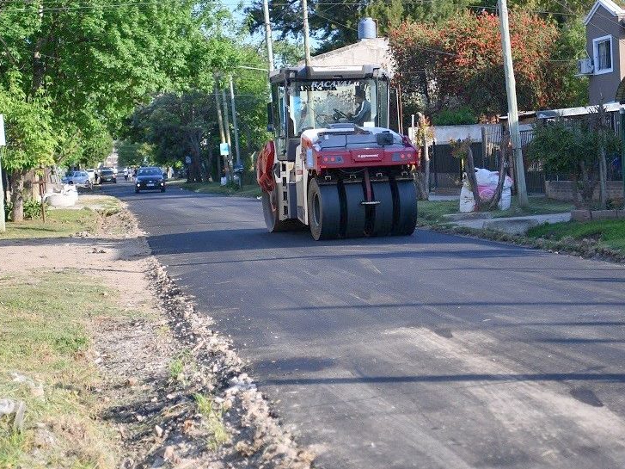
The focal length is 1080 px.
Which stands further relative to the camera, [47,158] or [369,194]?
[47,158]

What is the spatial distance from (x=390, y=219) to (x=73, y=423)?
12.5m

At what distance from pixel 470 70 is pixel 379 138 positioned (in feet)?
91.5

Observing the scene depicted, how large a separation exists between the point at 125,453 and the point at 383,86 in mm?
14945

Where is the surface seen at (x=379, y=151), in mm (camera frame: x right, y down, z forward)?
(1155, -1421, 18484)

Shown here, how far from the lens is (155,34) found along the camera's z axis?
29215 millimetres

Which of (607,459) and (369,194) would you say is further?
(369,194)

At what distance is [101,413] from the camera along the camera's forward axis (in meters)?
7.62

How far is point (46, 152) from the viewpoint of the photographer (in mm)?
28451

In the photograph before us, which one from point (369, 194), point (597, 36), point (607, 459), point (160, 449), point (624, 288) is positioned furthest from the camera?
point (597, 36)

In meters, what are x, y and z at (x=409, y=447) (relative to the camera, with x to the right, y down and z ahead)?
(0.54, 1.17, 5.92)

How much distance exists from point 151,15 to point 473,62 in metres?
20.1

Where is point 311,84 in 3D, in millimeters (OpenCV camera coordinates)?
(-15, -2849, 20502)

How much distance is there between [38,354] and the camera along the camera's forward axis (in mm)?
9458

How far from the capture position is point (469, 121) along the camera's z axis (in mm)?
45793

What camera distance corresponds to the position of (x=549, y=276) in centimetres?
1261

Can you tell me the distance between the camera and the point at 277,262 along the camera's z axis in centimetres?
1591

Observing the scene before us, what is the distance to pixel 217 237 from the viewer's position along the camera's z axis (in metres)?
21.7

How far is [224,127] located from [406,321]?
204 feet

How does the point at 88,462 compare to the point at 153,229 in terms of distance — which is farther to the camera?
the point at 153,229

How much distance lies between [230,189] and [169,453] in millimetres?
51544

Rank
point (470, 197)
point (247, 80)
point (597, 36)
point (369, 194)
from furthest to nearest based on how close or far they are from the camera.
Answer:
point (247, 80), point (597, 36), point (470, 197), point (369, 194)

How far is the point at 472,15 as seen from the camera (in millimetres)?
50420
